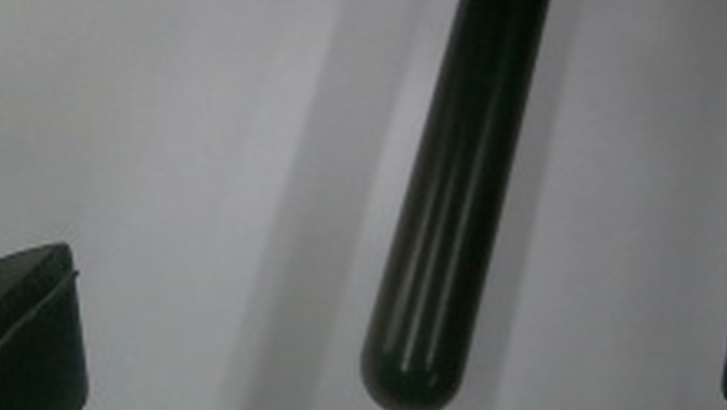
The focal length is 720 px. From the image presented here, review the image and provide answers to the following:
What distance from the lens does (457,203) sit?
11.6 centimetres

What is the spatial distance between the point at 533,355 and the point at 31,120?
13.4 centimetres

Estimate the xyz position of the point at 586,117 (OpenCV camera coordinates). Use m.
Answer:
(0.055, -0.021, 0.179)

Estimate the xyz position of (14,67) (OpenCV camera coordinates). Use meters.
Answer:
(-0.090, -0.035, 0.182)

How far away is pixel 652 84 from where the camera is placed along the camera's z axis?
182 millimetres

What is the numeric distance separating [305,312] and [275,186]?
31 mm

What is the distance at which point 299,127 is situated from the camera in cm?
17.7

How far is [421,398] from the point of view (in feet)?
0.36

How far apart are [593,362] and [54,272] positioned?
0.387ft

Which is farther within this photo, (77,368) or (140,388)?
(140,388)

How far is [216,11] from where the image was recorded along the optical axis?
0.19 meters

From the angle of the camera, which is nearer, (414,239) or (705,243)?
(414,239)

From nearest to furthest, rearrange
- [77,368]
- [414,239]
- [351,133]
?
[77,368]
[414,239]
[351,133]

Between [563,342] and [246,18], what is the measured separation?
0.11 meters

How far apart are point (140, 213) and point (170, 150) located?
0.02m

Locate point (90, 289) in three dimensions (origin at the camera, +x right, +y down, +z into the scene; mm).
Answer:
(-63, 20, 163)

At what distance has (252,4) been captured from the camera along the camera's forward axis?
189 mm

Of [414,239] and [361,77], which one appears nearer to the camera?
[414,239]

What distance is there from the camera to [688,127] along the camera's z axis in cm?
17.8

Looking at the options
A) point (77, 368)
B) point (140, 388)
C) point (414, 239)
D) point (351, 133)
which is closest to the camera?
point (77, 368)

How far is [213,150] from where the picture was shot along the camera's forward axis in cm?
17.5

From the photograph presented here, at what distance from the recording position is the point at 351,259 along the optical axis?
167mm

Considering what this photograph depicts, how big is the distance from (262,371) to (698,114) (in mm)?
122
